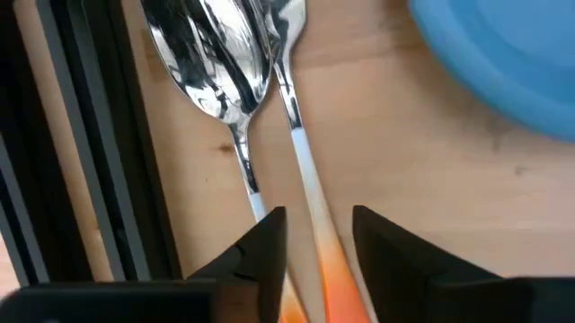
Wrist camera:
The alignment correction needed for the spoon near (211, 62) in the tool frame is 2 inches left and 2 inches up.
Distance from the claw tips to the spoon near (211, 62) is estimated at 3 inches.
